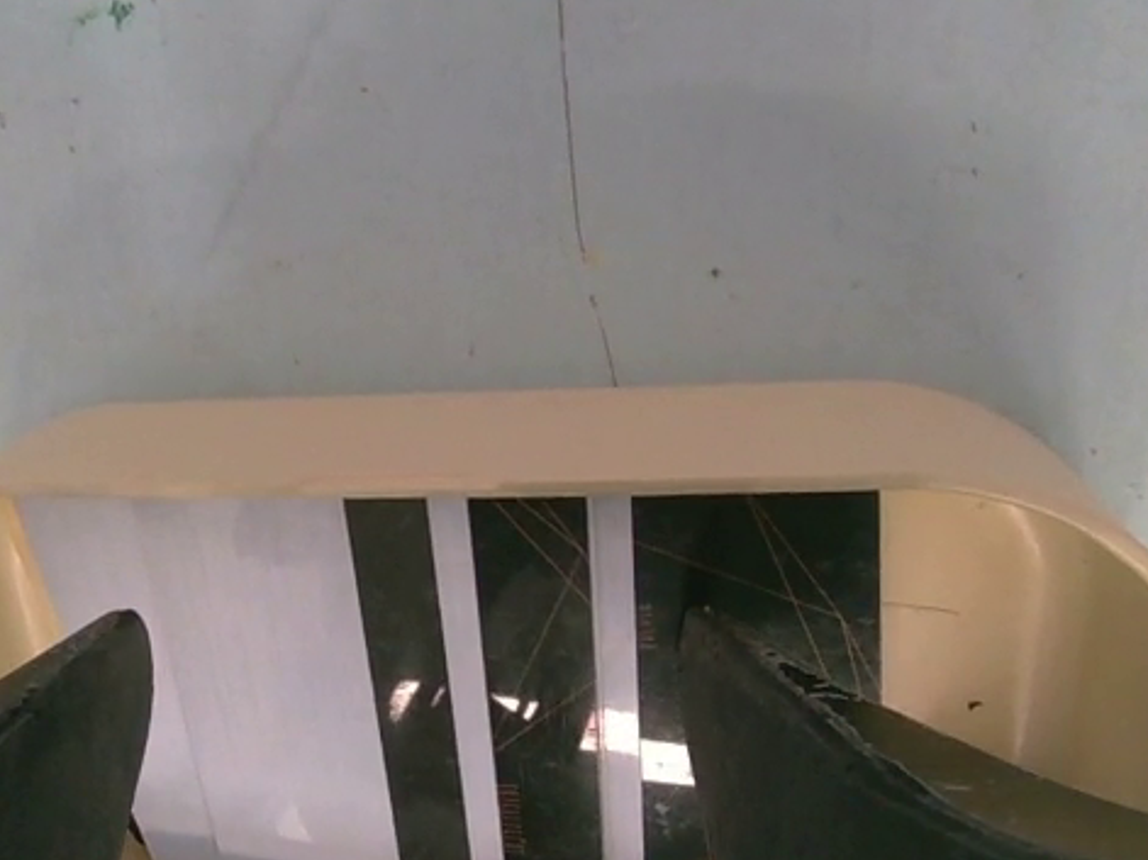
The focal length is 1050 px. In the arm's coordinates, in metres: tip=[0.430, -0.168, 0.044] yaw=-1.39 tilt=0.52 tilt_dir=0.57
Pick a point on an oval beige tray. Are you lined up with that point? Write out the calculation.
Oval beige tray: pixel (1046, 639)
Where the gripper would land: (427, 602)
Offset right in the image ≈ 0.093 m
Offset up in the image ≈ -0.007 m
Image right, in the arm's axes = (cos(yaw), sin(yaw)) = (cos(-1.39), sin(-1.39)) = (0.180, -0.984)
Image up, in the arm's axes = (-sin(yaw), cos(yaw)) = (0.984, 0.180)
Move = offset right × image right + offset up × image up = 0.093 × (0.180, -0.984) + (-0.007) × (0.984, 0.180) = (0.010, -0.093) m
Target = tip + move = (0.430, -0.168) + (0.010, -0.093) = (0.440, -0.261) m
Distance to move = √(0.010² + (-0.093)²) = 0.094 m
Lined up (within 0.02 m)? 0.094 ≥ 0.02, so no
